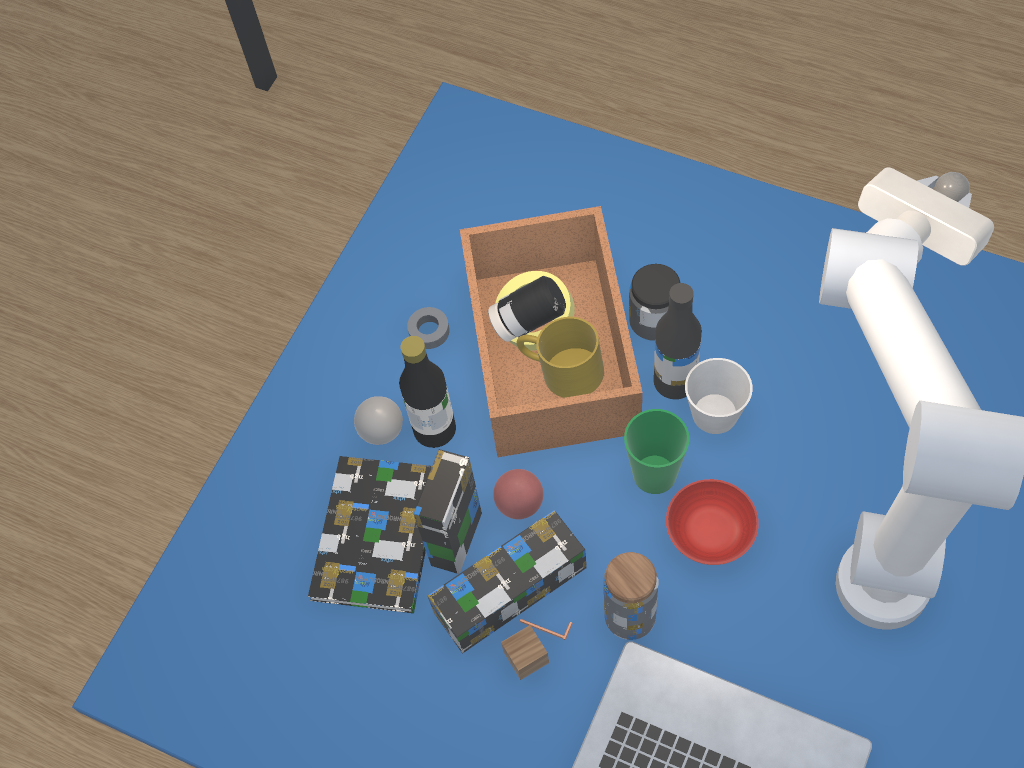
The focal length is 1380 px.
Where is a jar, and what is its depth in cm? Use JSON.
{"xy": [630, 595], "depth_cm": 162.5}
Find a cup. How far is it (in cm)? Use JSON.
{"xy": [656, 447], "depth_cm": 185.2}
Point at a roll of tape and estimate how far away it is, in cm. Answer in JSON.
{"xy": [429, 317], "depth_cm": 198.8}
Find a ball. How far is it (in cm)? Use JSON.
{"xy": [953, 186], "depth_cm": 169.5}
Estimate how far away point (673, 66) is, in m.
3.022
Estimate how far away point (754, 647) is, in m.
1.740
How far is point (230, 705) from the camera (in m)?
1.751
